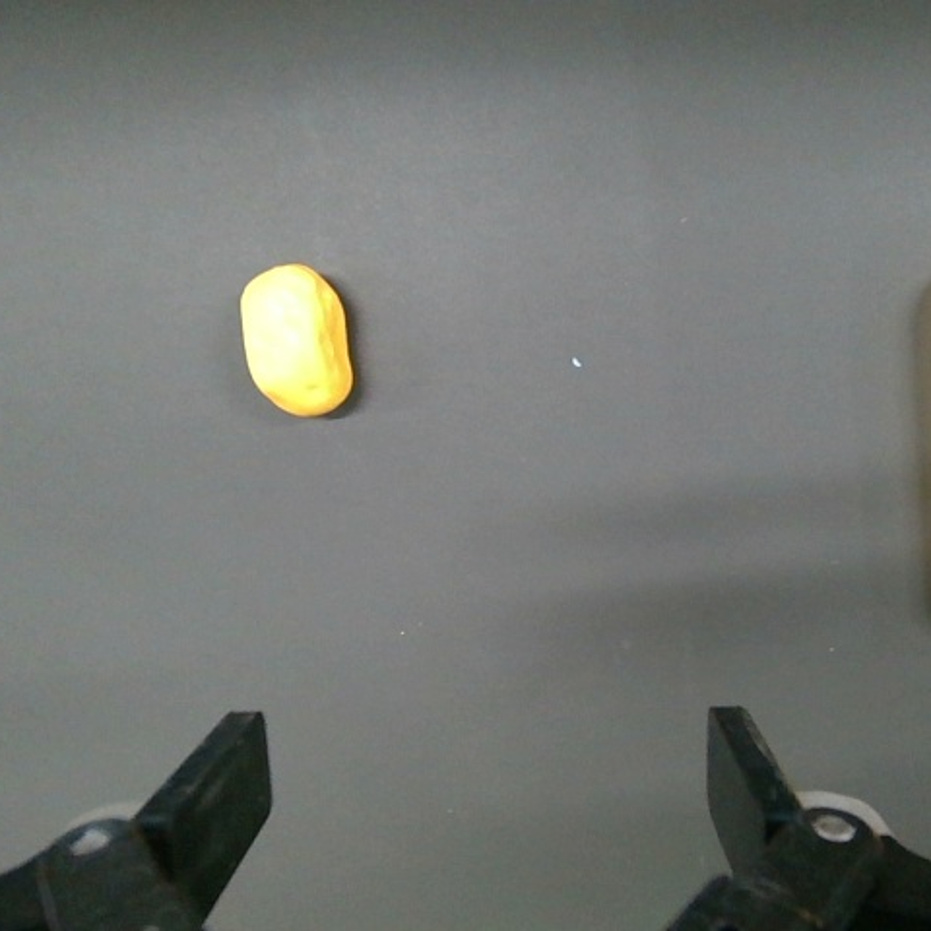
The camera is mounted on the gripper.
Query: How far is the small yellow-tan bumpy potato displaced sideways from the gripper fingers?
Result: 137 mm left.
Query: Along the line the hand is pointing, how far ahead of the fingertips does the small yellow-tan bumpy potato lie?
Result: 297 mm.
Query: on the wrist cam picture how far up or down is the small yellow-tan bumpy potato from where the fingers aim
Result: 135 mm up.
